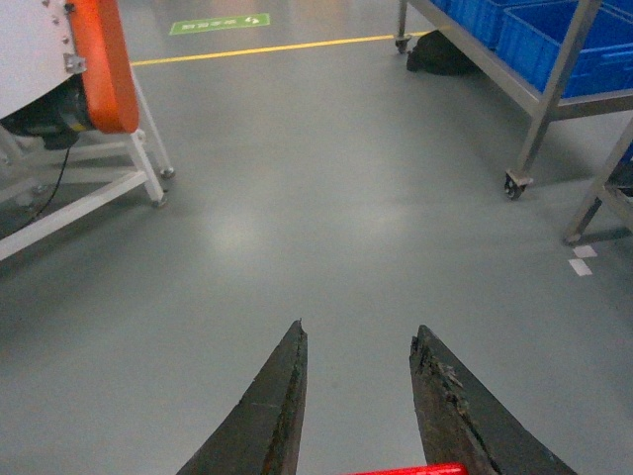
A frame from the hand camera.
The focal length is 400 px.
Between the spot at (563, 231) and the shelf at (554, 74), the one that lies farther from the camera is the spot at (563, 231).
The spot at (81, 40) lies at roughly 3.6 feet from the camera.
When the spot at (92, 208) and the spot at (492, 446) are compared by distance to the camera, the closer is the spot at (492, 446).
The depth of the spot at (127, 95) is 4.0 feet.
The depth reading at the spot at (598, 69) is 4.0 feet.
